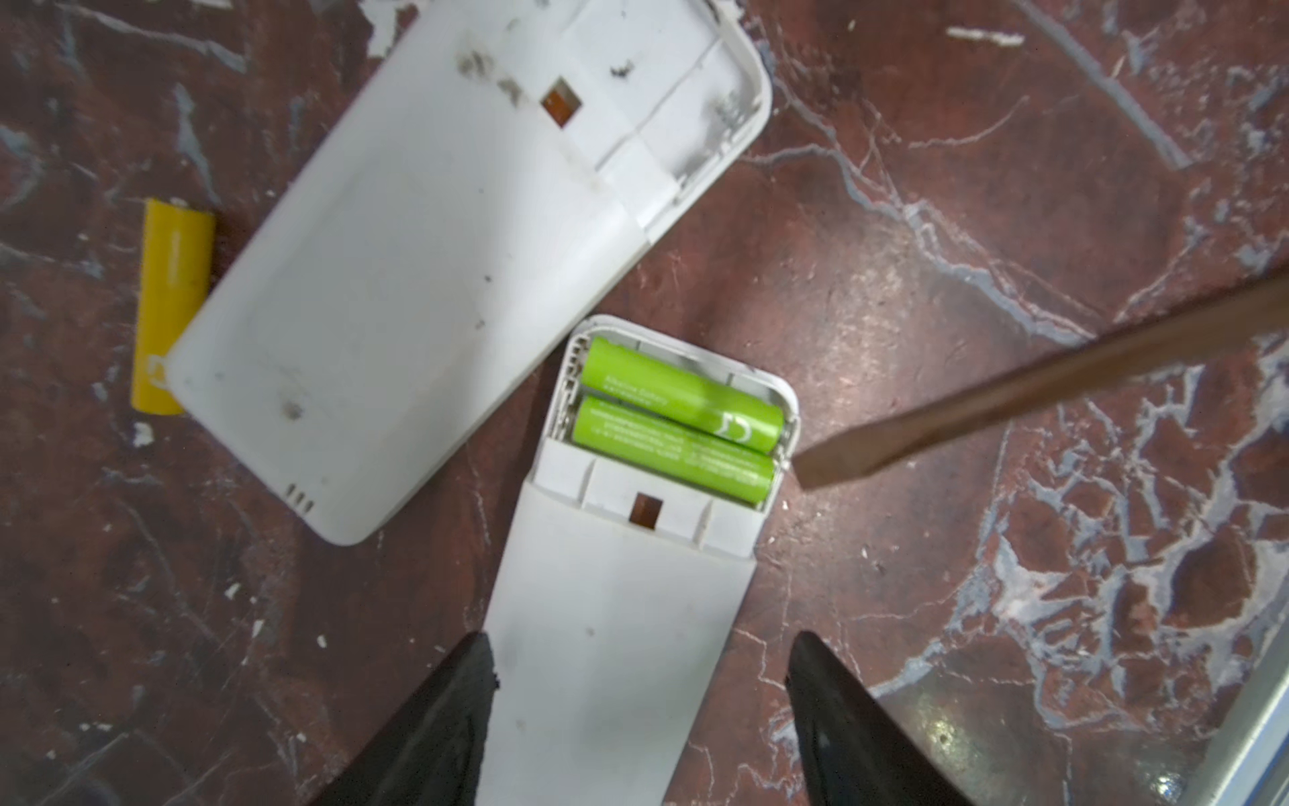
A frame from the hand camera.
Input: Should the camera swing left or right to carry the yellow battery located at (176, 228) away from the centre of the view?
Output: right
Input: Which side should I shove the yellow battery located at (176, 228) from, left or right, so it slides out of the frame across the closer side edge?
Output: right
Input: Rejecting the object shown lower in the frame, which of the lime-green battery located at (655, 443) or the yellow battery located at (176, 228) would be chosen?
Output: the yellow battery
